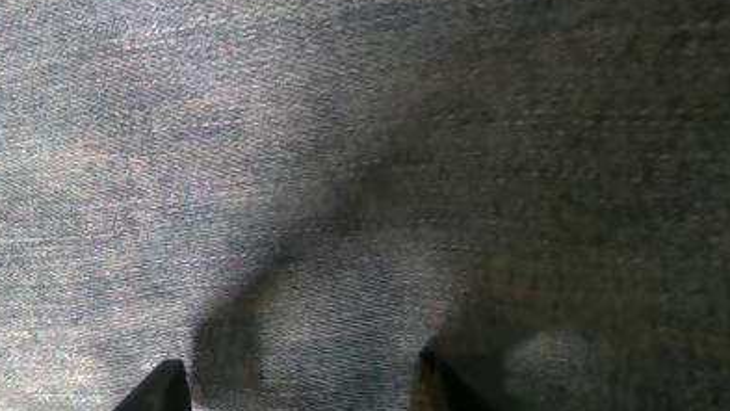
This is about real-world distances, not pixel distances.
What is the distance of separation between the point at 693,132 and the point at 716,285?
0.02 m

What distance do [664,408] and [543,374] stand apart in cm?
1.4

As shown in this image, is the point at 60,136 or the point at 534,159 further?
the point at 60,136

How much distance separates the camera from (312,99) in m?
0.09

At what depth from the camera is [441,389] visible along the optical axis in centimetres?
8.3

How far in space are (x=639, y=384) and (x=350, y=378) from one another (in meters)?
0.04

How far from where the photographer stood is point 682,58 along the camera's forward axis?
0.07m

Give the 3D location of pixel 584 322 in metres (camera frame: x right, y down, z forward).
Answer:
(0.027, 0.015, 0.080)

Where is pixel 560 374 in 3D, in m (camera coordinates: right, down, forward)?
(0.025, 0.022, 0.083)

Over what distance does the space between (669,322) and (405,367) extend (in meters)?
0.04

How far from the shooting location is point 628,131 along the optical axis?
0.231ft

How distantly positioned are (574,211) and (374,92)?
0.03 metres

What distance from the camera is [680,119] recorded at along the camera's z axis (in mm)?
68

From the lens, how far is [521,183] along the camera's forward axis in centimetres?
7.7

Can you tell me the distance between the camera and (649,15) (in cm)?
7.2

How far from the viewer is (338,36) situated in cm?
8.4

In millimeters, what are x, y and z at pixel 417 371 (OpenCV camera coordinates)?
(8, 25, 94)

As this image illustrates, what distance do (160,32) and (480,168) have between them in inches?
2.12

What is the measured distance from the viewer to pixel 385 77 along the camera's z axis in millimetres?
84

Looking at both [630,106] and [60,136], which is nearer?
[630,106]
